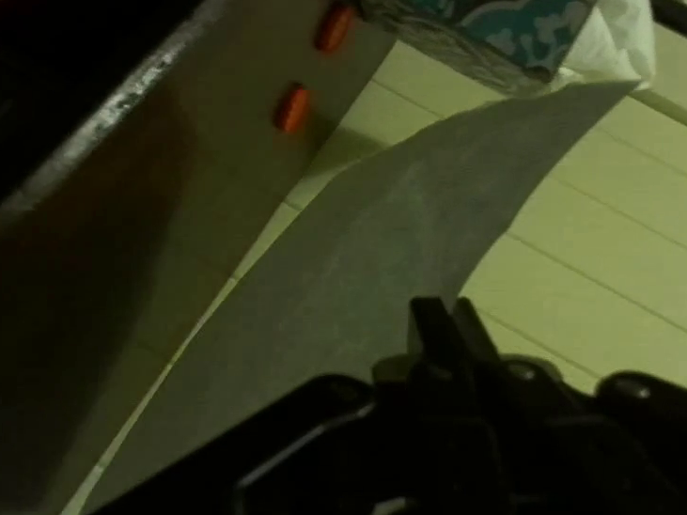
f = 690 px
### From this vantage point, how far off is pixel (599, 367)?
Roughly 54.7cm.

### So how far away from us is pixel (176, 295) in this picture?
That's 40.1cm.

### What's the depth to pixel (560, 188)?
I'd estimate 61.4cm.

### Which lies at the greater depth: pixel (553, 281) or pixel (434, 2)?
The farther one is pixel (553, 281).

### Is pixel (405, 319) less than 10cm out from the lens? (Y/N)
N.

### What's the camera depth reading for pixel (576, 215)?
That's 60.4cm.

